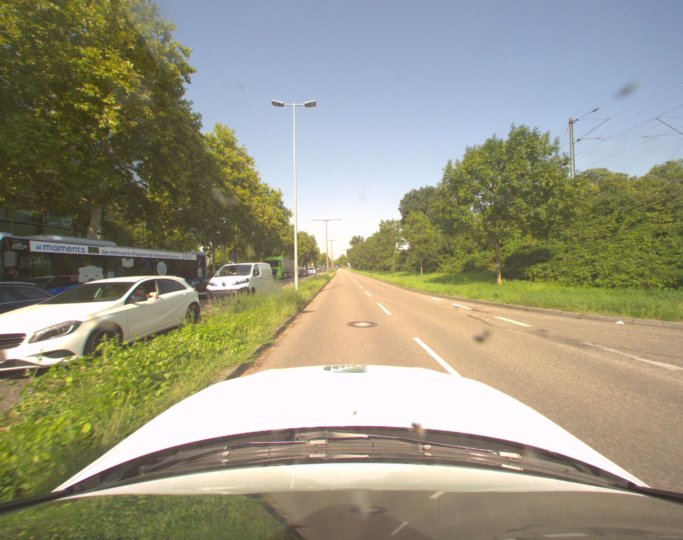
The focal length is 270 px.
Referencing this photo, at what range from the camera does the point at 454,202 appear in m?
14.6

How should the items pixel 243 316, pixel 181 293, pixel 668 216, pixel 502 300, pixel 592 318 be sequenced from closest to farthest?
pixel 243 316 < pixel 181 293 < pixel 592 318 < pixel 502 300 < pixel 668 216

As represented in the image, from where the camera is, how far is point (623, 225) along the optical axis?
1376 centimetres

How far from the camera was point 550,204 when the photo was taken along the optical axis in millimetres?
13099

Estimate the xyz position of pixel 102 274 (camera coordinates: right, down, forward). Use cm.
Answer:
(-981, 18, 1091)

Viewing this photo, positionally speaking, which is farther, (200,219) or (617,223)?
(200,219)

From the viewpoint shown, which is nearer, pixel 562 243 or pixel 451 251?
pixel 562 243

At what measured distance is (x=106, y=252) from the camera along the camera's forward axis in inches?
436

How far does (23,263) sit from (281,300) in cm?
797

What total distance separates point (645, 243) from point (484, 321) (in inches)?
434

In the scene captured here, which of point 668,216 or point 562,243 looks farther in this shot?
point 562,243

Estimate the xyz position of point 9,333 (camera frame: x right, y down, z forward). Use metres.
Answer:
(-4.74, 0.89, 3.81)

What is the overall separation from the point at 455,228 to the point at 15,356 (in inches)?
608

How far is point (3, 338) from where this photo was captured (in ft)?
12.8

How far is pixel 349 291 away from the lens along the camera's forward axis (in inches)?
742

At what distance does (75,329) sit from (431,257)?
110 feet

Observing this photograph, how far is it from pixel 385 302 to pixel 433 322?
492cm

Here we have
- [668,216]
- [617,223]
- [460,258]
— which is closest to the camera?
[668,216]

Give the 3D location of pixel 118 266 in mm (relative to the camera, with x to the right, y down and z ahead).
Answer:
(-11383, -208, 13547)

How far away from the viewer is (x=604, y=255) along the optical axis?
42.0 feet

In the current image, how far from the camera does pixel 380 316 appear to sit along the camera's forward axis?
890 centimetres

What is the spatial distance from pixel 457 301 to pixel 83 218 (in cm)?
2492

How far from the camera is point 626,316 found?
7.31 m
